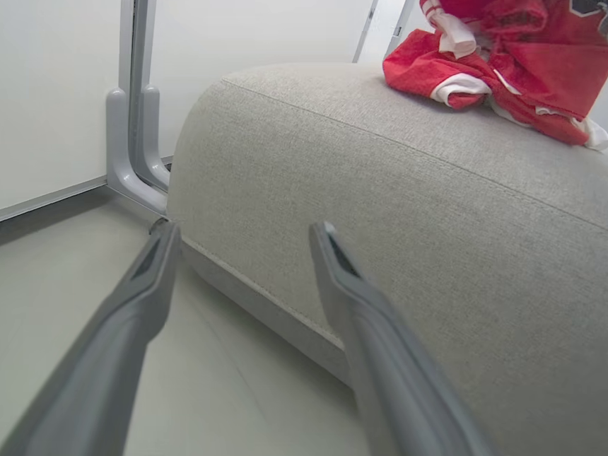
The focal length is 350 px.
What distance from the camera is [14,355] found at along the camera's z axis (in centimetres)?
37.5

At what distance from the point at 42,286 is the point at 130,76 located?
37.9 cm

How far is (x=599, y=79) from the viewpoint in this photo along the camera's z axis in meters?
0.332

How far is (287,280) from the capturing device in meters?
0.392

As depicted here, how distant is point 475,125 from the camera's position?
0.343 m

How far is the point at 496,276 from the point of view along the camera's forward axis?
0.290m

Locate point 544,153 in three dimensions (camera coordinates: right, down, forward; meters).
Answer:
(0.209, -0.066, 0.323)

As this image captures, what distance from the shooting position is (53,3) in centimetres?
38.4

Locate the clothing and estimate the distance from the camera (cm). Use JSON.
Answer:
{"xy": [510, 54], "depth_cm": 34.6}

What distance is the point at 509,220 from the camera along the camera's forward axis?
284 millimetres

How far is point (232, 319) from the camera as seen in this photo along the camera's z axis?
527 mm

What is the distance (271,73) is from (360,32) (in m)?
1.040

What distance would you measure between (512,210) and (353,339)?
10.27 inches

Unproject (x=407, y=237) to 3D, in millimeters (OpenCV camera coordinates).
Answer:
(88, 8, 311)

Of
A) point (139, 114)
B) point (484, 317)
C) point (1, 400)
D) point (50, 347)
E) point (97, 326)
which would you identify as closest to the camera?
point (97, 326)

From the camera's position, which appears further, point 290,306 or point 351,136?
point 290,306

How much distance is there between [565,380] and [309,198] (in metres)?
0.246

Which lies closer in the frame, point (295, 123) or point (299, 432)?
point (295, 123)
